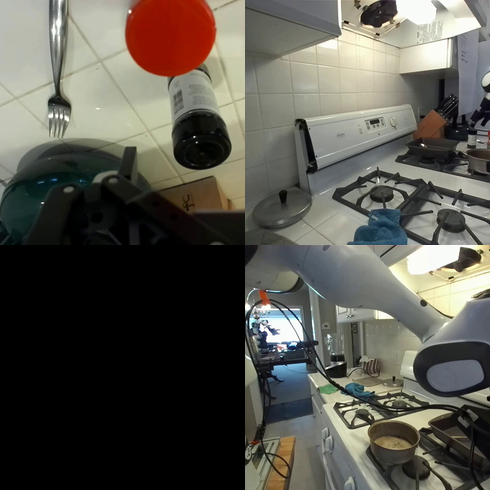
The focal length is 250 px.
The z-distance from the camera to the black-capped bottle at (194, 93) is 203 mm.
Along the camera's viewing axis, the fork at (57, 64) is 256 mm out.
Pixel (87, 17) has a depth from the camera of 229 mm.
